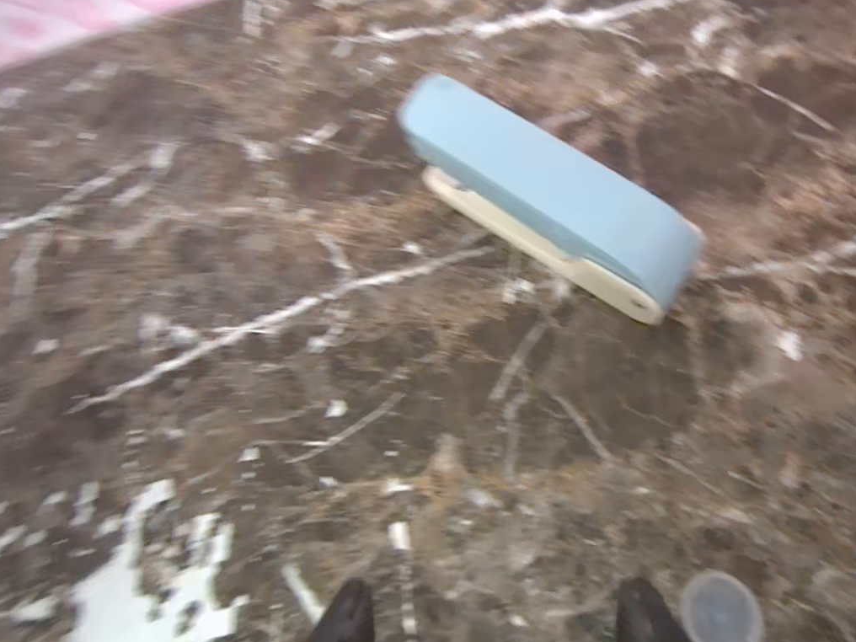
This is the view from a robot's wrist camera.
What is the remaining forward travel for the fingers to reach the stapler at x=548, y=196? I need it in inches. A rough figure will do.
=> 6
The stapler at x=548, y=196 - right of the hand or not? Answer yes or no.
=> Yes.
